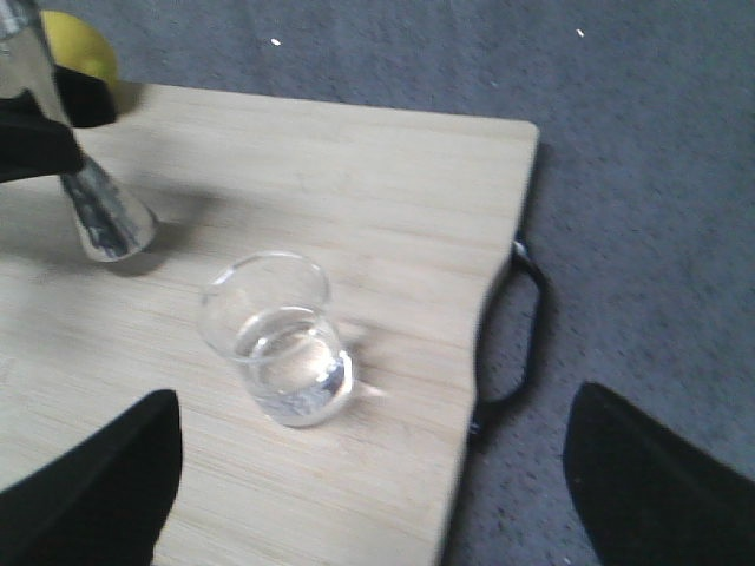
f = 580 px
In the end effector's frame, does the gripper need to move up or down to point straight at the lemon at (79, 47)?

up

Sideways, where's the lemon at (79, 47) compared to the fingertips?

left: 188 millimetres

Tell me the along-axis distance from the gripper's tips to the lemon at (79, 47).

300 millimetres

